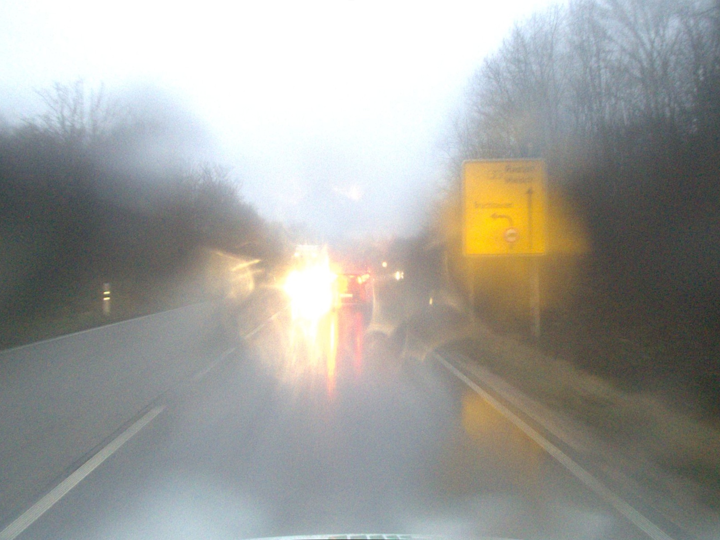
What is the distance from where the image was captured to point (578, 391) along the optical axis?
9.16 meters

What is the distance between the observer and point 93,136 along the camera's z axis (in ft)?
98.0

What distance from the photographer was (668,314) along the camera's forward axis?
50.8 ft

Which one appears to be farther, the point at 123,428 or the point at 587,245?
the point at 587,245

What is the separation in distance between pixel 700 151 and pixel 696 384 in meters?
4.44

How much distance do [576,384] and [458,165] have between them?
11.2m

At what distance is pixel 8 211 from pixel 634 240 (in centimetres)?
2022

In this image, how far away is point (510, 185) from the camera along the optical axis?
19.7 m

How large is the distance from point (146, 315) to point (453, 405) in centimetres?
997

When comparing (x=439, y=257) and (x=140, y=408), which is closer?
(x=140, y=408)

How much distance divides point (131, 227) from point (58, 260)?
807 centimetres

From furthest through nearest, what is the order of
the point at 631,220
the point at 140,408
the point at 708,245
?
1. the point at 631,220
2. the point at 708,245
3. the point at 140,408

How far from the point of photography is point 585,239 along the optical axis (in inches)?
767

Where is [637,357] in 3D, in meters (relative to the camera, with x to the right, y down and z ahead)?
(6.14, 1.84, 16.17)

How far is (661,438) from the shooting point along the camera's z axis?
6.83 metres

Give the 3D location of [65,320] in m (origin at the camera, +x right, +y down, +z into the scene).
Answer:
(-8.21, 1.34, 20.09)

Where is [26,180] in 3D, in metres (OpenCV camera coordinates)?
(-12.03, -3.10, 26.03)

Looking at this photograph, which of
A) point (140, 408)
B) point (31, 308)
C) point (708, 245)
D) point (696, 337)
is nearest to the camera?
point (140, 408)

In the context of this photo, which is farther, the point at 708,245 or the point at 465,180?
the point at 465,180

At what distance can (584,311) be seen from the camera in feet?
66.9

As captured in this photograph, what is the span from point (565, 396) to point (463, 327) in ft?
34.9

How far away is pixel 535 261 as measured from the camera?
1975 cm

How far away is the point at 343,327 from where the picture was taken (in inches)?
1142
